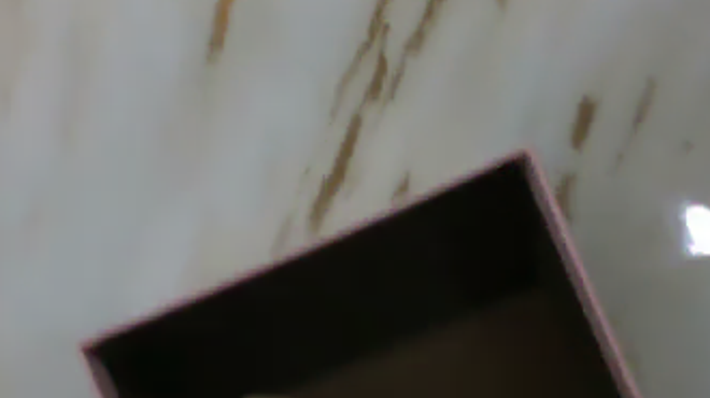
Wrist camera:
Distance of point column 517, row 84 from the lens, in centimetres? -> The camera is 35.4 cm from point column 517, row 84.
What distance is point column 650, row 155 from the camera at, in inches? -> About 13.9 in.
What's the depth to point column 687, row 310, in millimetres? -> The camera is 350 mm from point column 687, row 310.
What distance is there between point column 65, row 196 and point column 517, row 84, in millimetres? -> Around 169 mm.
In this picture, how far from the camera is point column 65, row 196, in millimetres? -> Maybe 351 mm.
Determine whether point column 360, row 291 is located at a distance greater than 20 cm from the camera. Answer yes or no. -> Yes
